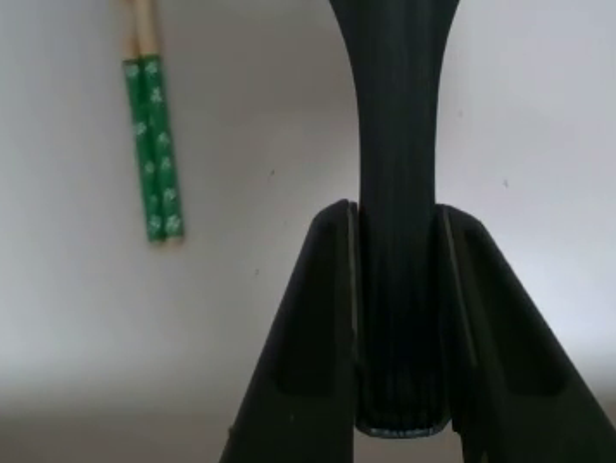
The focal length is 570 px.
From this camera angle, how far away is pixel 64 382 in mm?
262

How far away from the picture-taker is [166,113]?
23.9 centimetres

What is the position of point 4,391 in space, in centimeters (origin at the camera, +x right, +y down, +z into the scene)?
(-13.6, 7.2, 26.3)

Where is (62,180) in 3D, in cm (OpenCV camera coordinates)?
(-10.2, -2.1, 24.5)

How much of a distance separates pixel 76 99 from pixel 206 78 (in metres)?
0.053

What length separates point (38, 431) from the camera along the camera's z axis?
0.876 ft

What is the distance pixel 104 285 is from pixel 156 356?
39 mm

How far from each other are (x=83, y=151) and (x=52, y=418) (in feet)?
0.404

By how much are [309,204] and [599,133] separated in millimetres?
125

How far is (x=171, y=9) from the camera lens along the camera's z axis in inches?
9.16

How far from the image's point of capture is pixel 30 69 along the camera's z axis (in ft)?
0.779

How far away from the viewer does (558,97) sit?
225mm

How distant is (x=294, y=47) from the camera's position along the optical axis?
23.1 centimetres

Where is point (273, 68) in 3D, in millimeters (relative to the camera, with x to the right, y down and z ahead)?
(-14, -66, 233)

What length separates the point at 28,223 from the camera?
24.9 cm

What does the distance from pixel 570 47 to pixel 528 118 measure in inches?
1.27

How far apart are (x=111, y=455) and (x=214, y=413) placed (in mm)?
53

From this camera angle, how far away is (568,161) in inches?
9.05
